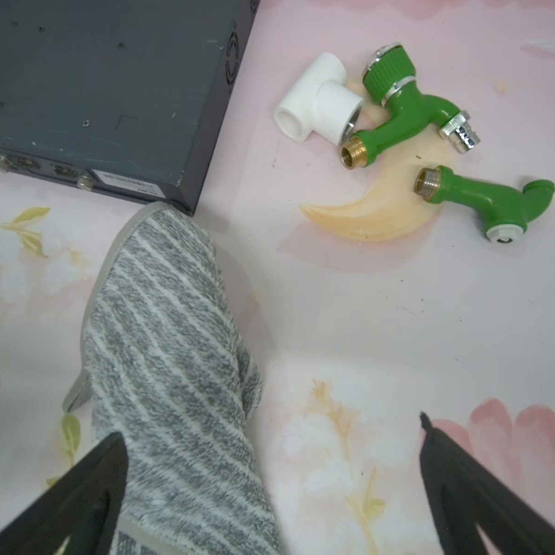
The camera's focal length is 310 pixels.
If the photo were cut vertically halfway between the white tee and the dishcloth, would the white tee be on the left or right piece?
right
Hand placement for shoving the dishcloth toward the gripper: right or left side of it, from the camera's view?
left
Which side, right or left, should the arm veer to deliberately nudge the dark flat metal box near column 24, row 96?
left
